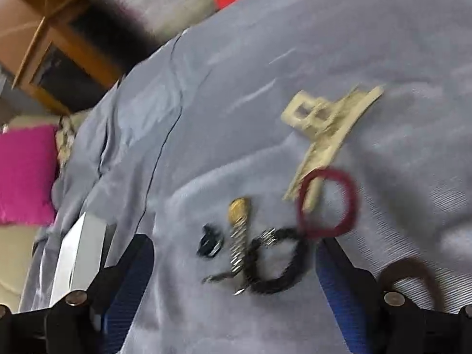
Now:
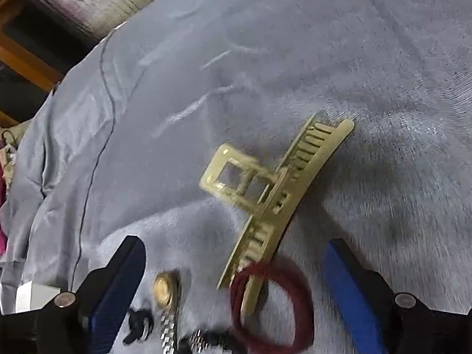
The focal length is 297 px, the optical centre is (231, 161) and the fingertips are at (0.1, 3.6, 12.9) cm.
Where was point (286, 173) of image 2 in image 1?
[335, 119]
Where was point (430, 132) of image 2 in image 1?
[434, 94]
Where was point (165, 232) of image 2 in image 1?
[239, 173]
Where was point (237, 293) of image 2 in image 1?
[300, 199]
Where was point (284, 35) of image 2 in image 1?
[333, 39]
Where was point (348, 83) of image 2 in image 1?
[378, 68]
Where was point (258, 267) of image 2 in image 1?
[319, 172]
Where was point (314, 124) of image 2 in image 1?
[354, 92]
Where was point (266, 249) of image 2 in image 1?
[323, 163]
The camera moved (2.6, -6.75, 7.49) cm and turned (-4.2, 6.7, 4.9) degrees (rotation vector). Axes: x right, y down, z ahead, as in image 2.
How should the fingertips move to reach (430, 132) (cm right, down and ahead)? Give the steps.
In image 1: (434, 94)
Lens distortion: too large to triangulate
Depth ≈ 13.6 cm
Right of the camera ≈ 10.9 cm
Down from the camera ≈ -1.6 cm
Offset = (right, down, depth) - fingertips = (10.9, -1.6, 13.6) - (0.1, 3.6, 12.9) = (10.8, -5.2, 0.7) cm
Would closing now pinch that exact spot? no
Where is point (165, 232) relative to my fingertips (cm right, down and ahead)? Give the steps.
In image 1: (239, 173)
Lens distortion: small
Without the rotation = (239, 173) rotated by (4.2, -6.7, -4.9) degrees = (204, 152)
Shift in y = 152 - 232 = -80 px
Pixels from centre = 152 - 161 = -9 px
Depth = (focal length * move down - pixels from centre * move ahead) / shift = (297 * (-6.75) - (-9) * 7.49) / (-80) = (-2004.75 - (-67.41)) / (-80) = -1937.34 / (-80) = 24.2 cm
Right of the camera ≈ -5.6 cm
Down from the camera ≈ 6.0 cm
Offset = (right, down, depth) - fingertips = (-5.6, 6.0, 24.2) - (0.1, 3.6, 12.9) = (-5.7, 2.4, 11.3) cm
Would closing now pinch that exact spot? no
